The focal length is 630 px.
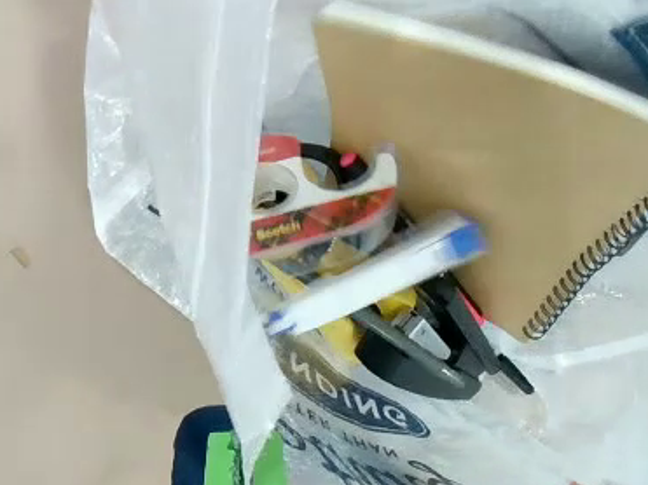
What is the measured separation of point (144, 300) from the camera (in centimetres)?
34.4

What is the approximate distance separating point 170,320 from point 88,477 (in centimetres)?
11.2

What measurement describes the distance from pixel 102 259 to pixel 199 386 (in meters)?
0.10

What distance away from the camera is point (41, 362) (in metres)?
0.33

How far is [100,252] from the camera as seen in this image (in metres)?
0.33

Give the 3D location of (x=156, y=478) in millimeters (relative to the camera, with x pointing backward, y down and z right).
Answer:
(-362, 145, -102)

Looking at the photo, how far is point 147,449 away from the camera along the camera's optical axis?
358 millimetres

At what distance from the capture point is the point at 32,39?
0.987 ft

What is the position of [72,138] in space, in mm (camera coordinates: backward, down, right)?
(-317, -57, -132)

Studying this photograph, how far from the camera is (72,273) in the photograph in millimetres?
328

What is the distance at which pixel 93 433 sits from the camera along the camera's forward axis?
344mm

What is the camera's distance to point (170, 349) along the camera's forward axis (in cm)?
35.4

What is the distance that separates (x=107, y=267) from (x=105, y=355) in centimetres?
5.1

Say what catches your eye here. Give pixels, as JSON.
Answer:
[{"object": "tan notebook", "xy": [477, 163]}]
